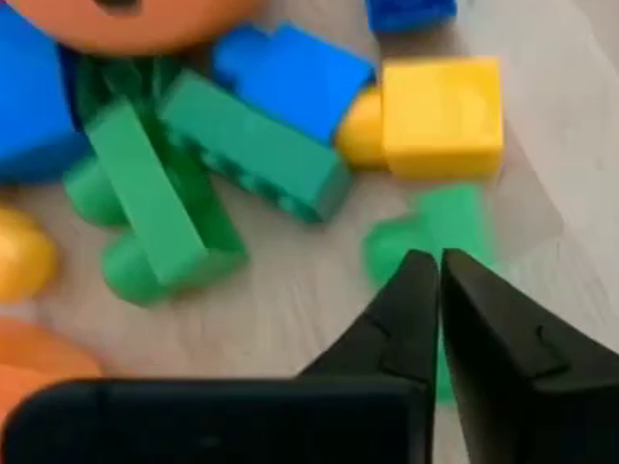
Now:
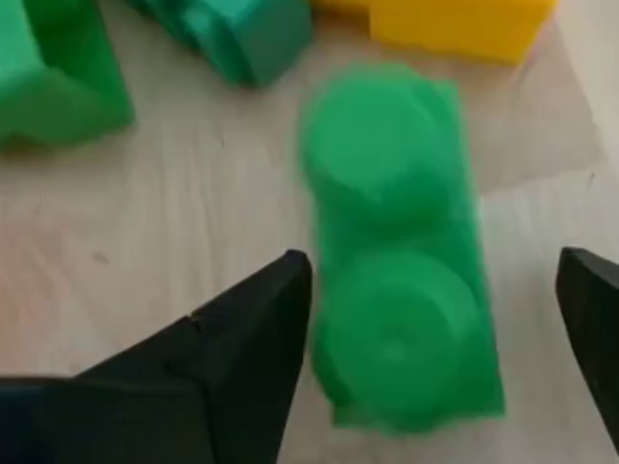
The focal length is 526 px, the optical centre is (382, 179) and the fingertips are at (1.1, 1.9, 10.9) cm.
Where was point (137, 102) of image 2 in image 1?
[250, 248]
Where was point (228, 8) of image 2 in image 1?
[302, 193]
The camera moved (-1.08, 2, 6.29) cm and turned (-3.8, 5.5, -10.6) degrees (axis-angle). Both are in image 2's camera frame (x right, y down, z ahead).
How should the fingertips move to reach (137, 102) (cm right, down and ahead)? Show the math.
Same point in image 1: (250, 248)
Lens distortion: small
Corrected for the turn = (250, 248) rotated by (3.8, -5.5, 10.6) degrees = (188, 184)
Parallax in y = 184 - 102 = 82 px
Pixels from centre = 184 - 179 = 5 px
Depth = (focal length × move down - pixels from centre × move ahead) / parallax = (526 × 2 - 5 × 6.29) / 82 = (1052 - 31.45) / 82 = 1020.55 / 82 = 12.4 cm
Right of the camera = (x - centre x) × depth / focal length = (137 - 382) × 12.4 / 526 = -5.8 cm
Down from the camera = (y - centre y) × depth / focal length = (102 - 179) × 12.4 / 526 = -1.8 cm
From the fingertips = (right, down, depth) - fingertips = (-5.8, -1.8, 12.4) - (1.1, 1.9, 10.9) = (-6.9, -3.7, 1.5) cm
Between the fingers? no
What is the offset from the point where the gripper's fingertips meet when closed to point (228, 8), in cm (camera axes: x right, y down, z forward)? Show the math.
Same point in image 1: (302, 193)
Lens distortion: small
Corrected for the turn = (302, 193) rotated by (3.8, -5.5, 10.6) degrees = (252, 138)
Parallax in y = 138 - 8 = 130 px
Pixels from centre = 138 - 179 = -41 px
Depth = (focal length × move down - pixels from centre × move ahead) / parallax = (526 × 2 - (-41) × 6.29) / 130 = (1052 - (-257.89)) / 130 = 1309.89 / 130 = 10.1 cm
Right of the camera = (x - centre x) × depth / focal length = (228 - 382) × 10.1 / 526 = -3.0 cm
Down from the camera = (y - centre y) × depth / focal length = (8 - 179) × 10.1 / 526 = -3.3 cm
From the fingertips = (right, down, depth) - fingertips = (-3.0, -3.3, 10.1) - (1.1, 1.9, 10.9) = (-4.1, -5.2, -0.8) cm
Between the fingers? no
